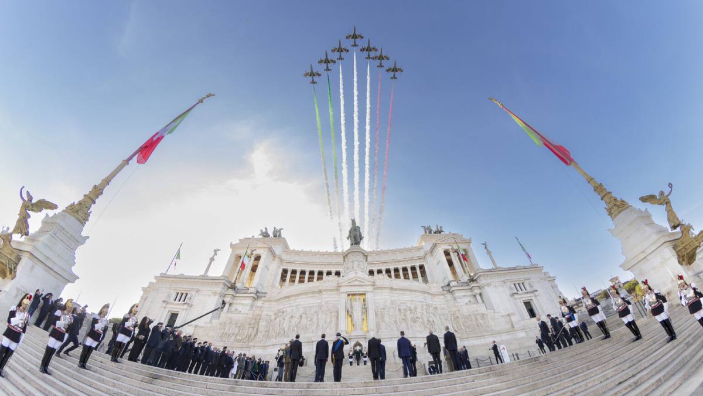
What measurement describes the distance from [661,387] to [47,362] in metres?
13.8

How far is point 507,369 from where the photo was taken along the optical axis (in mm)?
9281

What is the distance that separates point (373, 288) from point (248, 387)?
17.8 m

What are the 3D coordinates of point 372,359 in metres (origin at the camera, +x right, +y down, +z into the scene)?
(0.77, 5.86, 10.38)

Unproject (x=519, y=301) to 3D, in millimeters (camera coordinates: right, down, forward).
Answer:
(20719, 12684, 35219)

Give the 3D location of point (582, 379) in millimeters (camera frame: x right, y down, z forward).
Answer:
(5884, 4624, 7289)

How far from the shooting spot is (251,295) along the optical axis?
3769cm

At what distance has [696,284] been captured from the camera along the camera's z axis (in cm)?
1286

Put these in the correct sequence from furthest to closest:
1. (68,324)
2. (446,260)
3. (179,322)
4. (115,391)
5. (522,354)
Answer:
(446,260)
(179,322)
(522,354)
(68,324)
(115,391)

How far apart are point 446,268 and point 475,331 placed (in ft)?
74.1

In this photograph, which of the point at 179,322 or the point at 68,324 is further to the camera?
the point at 179,322

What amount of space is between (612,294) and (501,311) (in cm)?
2710

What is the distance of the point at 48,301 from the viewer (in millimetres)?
12180

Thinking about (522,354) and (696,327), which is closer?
(696,327)

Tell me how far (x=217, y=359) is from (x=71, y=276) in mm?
9181

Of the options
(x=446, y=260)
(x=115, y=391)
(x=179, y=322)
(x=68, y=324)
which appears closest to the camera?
(x=115, y=391)

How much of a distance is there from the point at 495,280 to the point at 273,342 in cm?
2882

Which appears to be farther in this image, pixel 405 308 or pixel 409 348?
pixel 405 308

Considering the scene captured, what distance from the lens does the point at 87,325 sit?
15344 millimetres

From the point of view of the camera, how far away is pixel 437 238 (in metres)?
54.6

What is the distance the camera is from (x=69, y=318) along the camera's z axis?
871 centimetres

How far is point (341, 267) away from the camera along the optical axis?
5444 cm

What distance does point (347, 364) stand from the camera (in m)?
18.2
